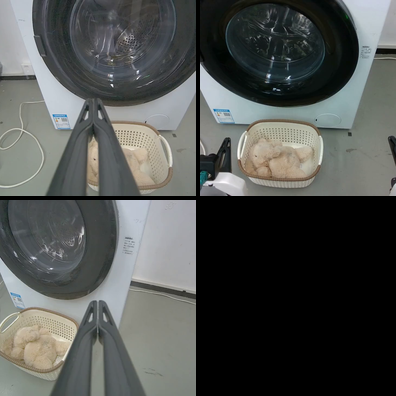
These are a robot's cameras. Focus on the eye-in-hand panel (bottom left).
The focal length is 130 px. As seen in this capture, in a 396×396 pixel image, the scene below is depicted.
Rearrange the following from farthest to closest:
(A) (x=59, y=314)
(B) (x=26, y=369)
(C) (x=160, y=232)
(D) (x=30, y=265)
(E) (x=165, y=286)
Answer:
(E) (x=165, y=286)
(C) (x=160, y=232)
(A) (x=59, y=314)
(D) (x=30, y=265)
(B) (x=26, y=369)

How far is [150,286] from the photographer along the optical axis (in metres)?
1.01

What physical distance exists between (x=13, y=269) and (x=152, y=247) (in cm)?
79.3

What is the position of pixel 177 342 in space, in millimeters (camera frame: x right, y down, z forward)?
(415, 231, 696)

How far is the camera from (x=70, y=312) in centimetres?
63.4

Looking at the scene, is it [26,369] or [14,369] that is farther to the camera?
[14,369]

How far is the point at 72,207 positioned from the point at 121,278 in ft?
0.86

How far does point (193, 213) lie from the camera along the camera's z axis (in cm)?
69.2

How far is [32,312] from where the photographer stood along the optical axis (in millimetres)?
612

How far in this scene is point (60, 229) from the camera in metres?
0.46

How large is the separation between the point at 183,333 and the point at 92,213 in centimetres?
75.5

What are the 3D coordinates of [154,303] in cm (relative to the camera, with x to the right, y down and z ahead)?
(38.8, 3.9, 92.0)

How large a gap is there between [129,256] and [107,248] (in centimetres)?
7.9

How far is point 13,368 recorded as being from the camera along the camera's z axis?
543mm

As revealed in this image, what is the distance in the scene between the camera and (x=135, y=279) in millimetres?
1017

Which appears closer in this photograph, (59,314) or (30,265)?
(30,265)

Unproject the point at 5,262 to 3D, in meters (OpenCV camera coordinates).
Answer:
(-0.378, -0.147, 0.526)

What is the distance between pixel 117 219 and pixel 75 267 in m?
0.21

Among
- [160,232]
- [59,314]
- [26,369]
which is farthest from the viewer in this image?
[160,232]

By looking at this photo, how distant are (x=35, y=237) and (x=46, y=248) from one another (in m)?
0.06

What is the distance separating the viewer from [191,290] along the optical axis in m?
0.93

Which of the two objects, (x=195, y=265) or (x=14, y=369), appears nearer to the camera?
(x=14, y=369)

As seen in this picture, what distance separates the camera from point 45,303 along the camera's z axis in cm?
65.7
